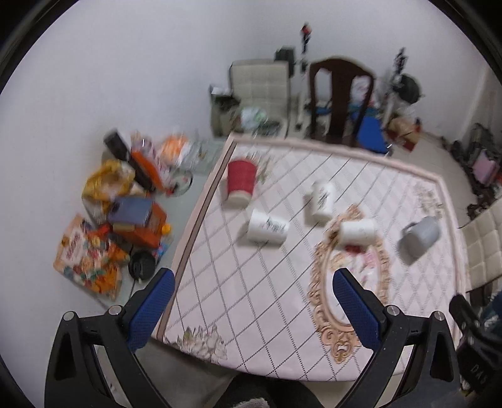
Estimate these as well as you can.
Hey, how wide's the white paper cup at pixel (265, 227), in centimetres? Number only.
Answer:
6.2
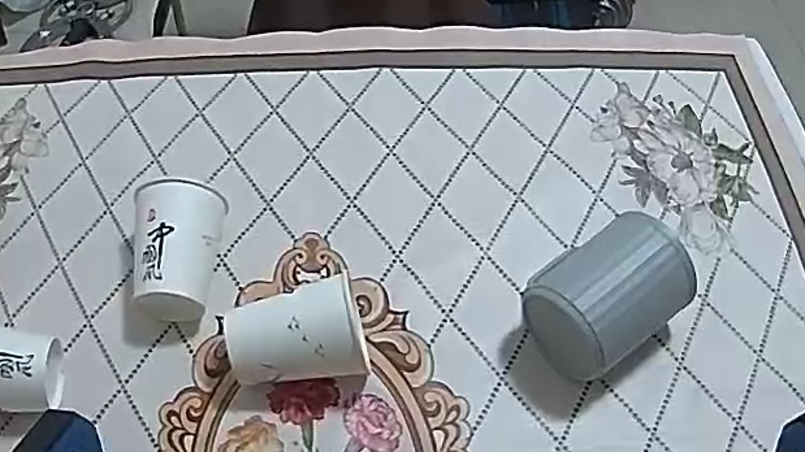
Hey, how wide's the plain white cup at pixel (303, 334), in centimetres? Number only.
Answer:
5.6
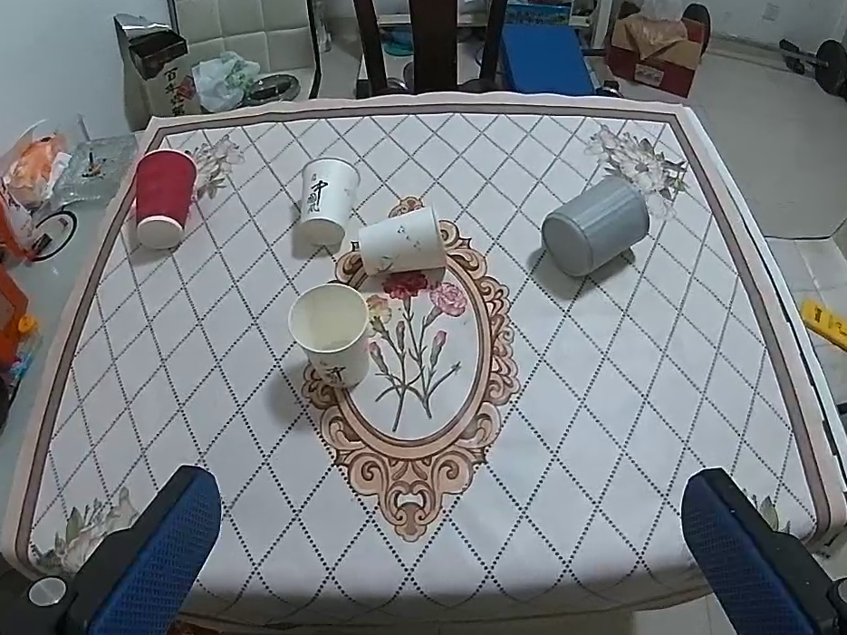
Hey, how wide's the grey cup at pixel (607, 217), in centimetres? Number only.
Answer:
7.6
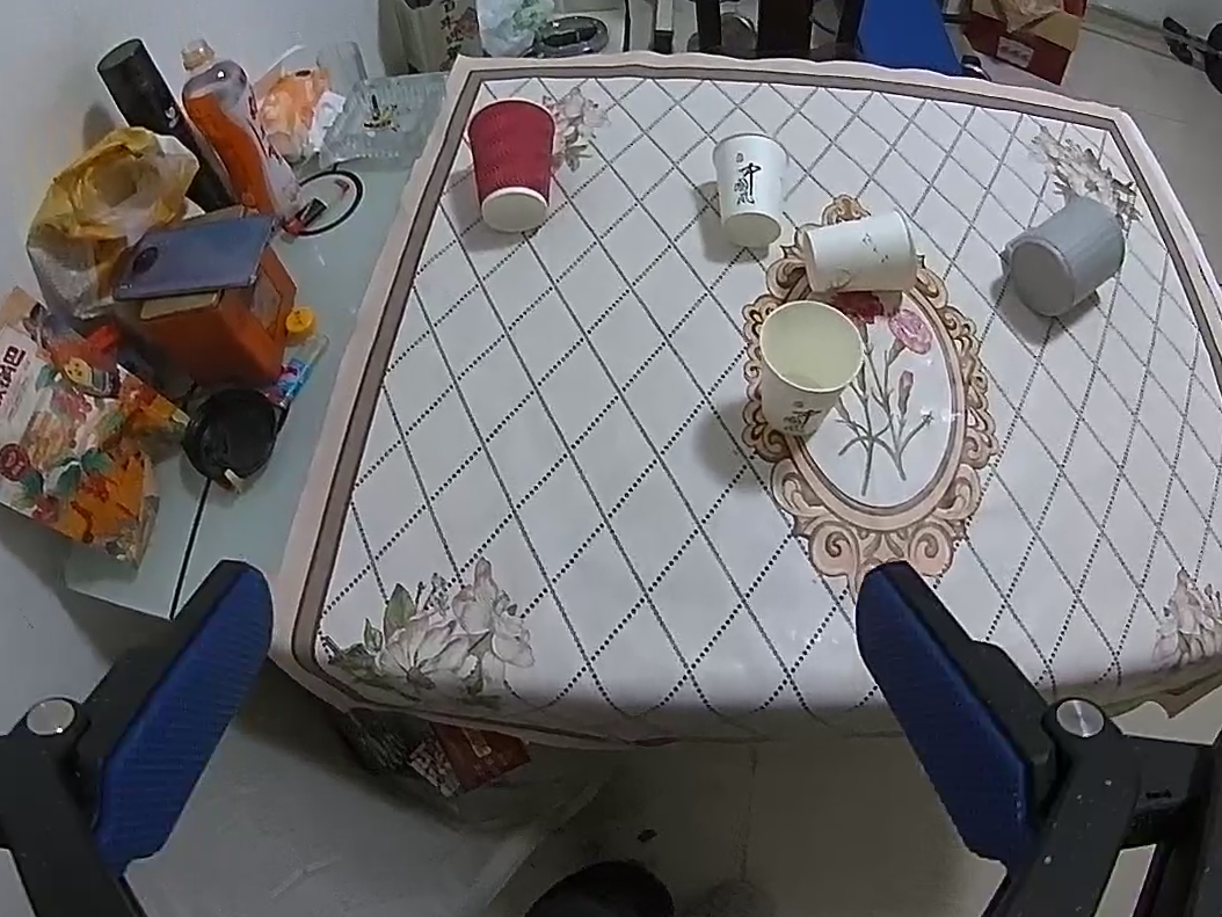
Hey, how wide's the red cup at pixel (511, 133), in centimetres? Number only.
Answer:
7.4
